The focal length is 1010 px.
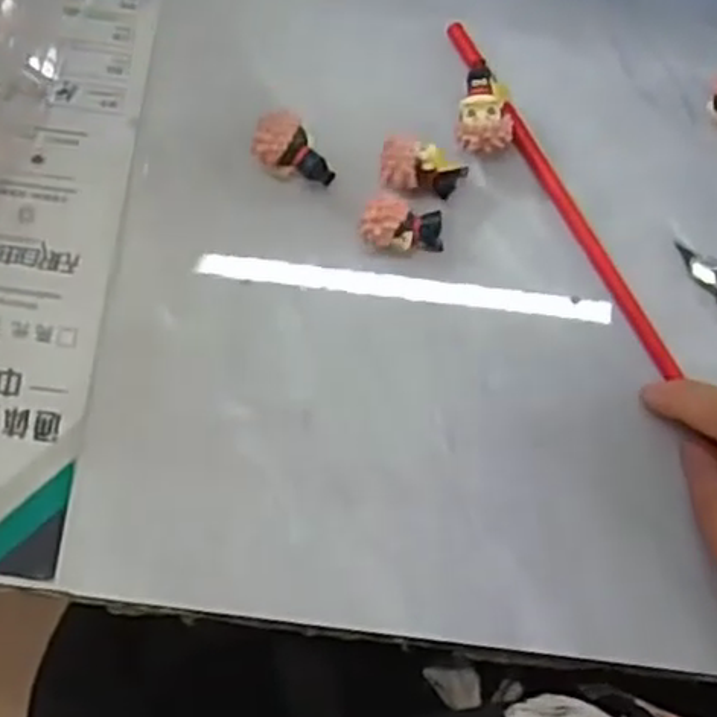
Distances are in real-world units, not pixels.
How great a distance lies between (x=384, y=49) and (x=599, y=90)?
0.270 ft

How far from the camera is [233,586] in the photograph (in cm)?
35.9

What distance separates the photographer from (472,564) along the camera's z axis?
0.35 metres

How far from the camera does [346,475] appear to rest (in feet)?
1.19

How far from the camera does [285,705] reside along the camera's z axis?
40.1 centimetres

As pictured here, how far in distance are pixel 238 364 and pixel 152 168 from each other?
0.264 feet

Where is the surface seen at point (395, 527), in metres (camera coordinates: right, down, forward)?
(0.013, 0.059, 0.359)

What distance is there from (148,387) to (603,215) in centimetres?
17.6

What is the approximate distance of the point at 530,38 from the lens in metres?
0.37

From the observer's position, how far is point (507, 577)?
0.35 meters

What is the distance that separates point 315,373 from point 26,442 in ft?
0.34

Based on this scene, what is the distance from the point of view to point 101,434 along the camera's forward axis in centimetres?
37.1

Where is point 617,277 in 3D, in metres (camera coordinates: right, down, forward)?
(0.092, -0.029, 0.351)

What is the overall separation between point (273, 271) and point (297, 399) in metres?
0.05

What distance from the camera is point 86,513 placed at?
0.37 meters

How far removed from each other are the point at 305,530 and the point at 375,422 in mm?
45

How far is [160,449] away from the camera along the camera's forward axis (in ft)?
1.21

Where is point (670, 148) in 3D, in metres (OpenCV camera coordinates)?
(0.115, -0.078, 0.360)
